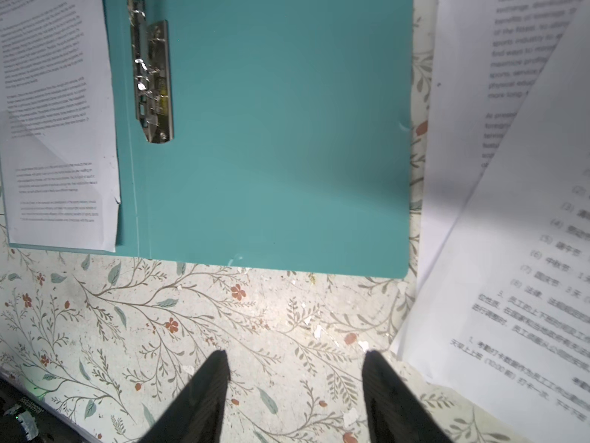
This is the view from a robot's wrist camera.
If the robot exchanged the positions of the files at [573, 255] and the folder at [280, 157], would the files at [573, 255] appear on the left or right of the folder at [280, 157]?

left

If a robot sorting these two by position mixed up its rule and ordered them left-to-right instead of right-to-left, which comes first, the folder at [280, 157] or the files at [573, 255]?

the folder

